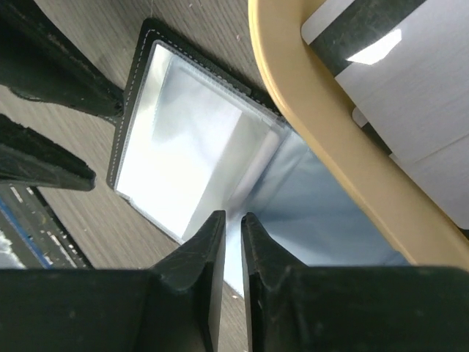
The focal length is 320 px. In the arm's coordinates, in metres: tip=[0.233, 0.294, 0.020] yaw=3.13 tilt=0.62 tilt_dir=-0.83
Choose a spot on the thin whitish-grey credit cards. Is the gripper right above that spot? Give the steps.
Thin whitish-grey credit cards: pixel (459, 103)
Spot straight below the gripper: (232, 217)
Offset right in the picture ≈ 0.075 m
Offset up in the picture ≈ 0.062 m
Picture right, in the arm's axes = (cos(yaw), sin(yaw)) = (cos(3.13), sin(3.13)) = (-1.000, 0.012)
Picture up, in the arm's axes = (-sin(yaw), cos(yaw)) = (-0.012, -1.000)
Move = offset right × picture right + offset up × picture up = 0.075 × (-1.000, 0.012) + 0.062 × (-0.012, -1.000) = (-0.076, -0.061) m
New position = tip + move = (0.233, 0.294) + (-0.076, -0.061) = (0.157, 0.233) m
Length of the move = √((-0.076)² + (-0.061)²) = 0.097 m
Lined up (within 0.02 m)? 0.097 ≥ 0.02, so no
